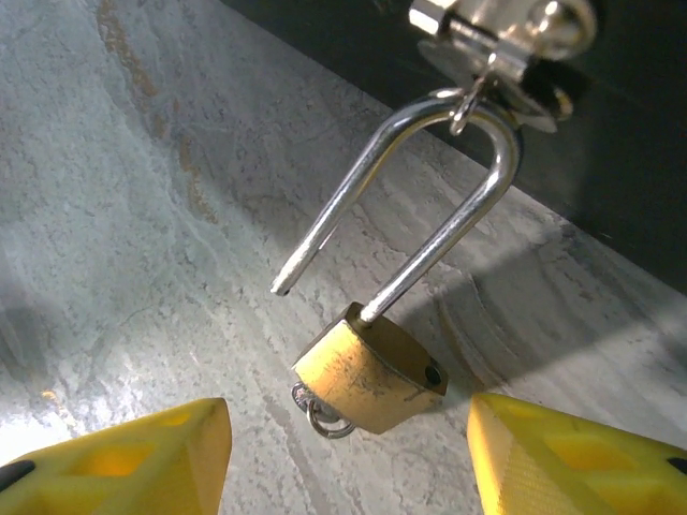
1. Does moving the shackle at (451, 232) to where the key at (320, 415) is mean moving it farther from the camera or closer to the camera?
farther
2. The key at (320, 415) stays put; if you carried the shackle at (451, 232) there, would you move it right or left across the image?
left
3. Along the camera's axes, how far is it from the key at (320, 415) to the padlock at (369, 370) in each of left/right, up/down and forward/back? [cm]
right by 1.3 cm, then up by 2.0 cm, then back by 2.5 cm
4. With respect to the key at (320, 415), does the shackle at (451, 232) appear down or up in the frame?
up
